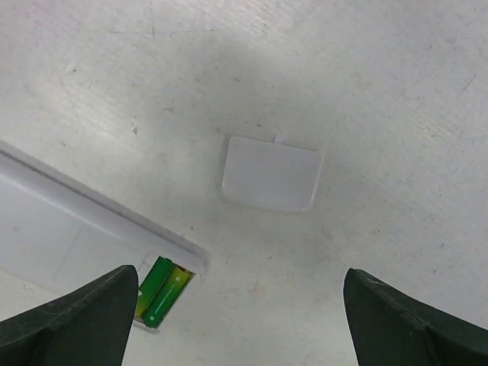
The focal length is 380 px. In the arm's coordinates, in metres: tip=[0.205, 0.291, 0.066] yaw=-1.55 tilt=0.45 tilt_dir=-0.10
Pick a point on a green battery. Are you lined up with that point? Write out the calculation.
Green battery: at (178, 276)
Spot straight below the gripper: (234, 215)
Error right in the image ≈ -0.031 m
Error up in the image ≈ -0.032 m
Image right, in the arm's axes = (cos(yaw), sin(yaw)) = (cos(-1.55), sin(-1.55)) = (0.021, -1.000)
Image up, in the arm's axes = (-sin(yaw), cos(yaw)) = (1.000, 0.021)
Move = error right × image right + error up × image up = -0.031 × (0.021, -1.000) + (-0.032) × (1.000, 0.021) = (-0.033, 0.030) m
Target = tip + move = (0.205, 0.291) + (-0.033, 0.030) = (0.172, 0.321) m
Distance to move = √((-0.033)² + 0.030²) = 0.045 m
Lined up (within 0.02 m)? 0.045 ≥ 0.02, so no
